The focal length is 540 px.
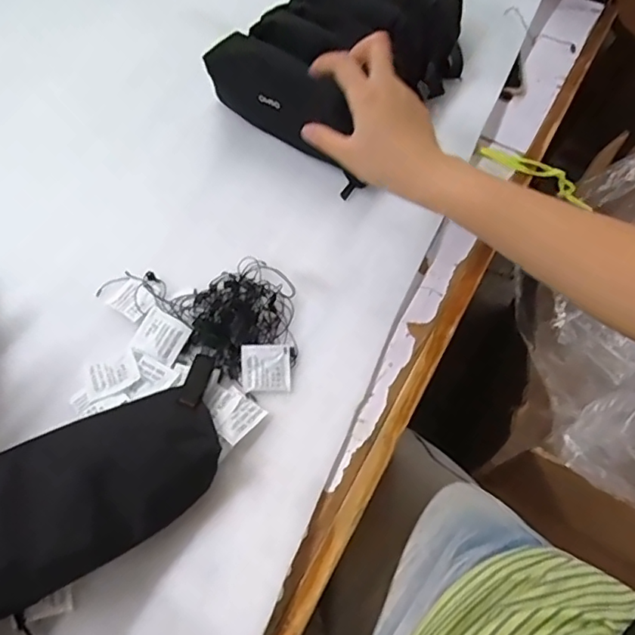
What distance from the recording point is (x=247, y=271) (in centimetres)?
50.8

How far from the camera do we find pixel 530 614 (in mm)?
386

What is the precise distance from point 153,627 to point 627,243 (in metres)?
0.414

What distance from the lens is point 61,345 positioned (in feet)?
1.562

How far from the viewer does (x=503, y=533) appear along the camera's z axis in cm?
46.2

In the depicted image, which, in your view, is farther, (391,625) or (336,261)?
(336,261)

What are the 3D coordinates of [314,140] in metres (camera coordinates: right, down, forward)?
(-0.002, -0.157, 0.479)

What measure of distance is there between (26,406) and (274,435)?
205 millimetres

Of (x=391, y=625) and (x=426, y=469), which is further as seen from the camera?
(x=426, y=469)

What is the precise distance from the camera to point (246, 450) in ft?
1.413

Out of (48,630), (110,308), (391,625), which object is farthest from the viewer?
(110,308)

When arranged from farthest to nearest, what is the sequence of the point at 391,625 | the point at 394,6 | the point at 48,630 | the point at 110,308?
the point at 394,6
the point at 110,308
the point at 391,625
the point at 48,630

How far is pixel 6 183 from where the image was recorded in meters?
0.612

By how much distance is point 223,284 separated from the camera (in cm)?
50.4

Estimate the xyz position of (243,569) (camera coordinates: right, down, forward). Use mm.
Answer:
(-53, 182, 389)

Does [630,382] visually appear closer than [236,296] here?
No

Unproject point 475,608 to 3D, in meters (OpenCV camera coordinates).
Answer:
(0.121, 0.224, 0.415)

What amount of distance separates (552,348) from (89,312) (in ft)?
1.748

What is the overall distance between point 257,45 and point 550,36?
41.4 centimetres

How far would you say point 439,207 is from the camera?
16.82 inches

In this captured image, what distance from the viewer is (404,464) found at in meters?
0.527

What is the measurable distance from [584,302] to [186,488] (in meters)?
0.317

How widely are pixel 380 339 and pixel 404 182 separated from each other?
5.52 inches
